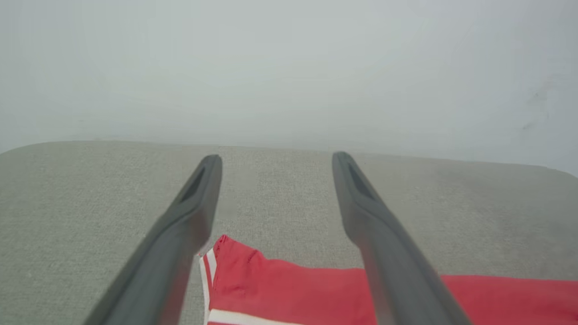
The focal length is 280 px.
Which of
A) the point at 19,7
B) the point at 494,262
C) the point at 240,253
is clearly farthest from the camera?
the point at 19,7

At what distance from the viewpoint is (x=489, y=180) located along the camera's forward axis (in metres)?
0.48

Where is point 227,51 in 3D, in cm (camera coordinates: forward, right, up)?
(56.8, -12.9, 23.3)

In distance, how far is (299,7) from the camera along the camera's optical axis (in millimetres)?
535

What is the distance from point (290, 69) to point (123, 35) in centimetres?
34.2

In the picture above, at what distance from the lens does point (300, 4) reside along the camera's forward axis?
0.53m

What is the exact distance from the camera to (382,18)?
0.56 meters

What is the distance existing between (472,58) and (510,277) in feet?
1.71

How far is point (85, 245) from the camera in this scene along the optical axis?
27.9 centimetres

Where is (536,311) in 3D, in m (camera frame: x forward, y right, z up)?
(0.264, 0.235, -0.142)

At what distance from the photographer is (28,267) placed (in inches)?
9.94

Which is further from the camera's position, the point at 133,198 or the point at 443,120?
the point at 443,120

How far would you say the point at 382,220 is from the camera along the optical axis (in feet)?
0.24

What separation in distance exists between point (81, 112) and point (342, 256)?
64.2 centimetres

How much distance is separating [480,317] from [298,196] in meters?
0.22

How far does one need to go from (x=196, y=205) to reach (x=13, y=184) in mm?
423

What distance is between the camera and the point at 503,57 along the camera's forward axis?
628mm

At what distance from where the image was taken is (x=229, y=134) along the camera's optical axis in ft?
2.20

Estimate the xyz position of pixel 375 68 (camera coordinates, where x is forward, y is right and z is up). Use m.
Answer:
(0.616, 0.194, 0.212)

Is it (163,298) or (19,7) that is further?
(19,7)

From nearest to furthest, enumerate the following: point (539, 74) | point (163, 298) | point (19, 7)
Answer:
1. point (163, 298)
2. point (19, 7)
3. point (539, 74)

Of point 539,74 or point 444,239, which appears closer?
point 444,239

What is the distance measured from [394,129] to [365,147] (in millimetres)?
87
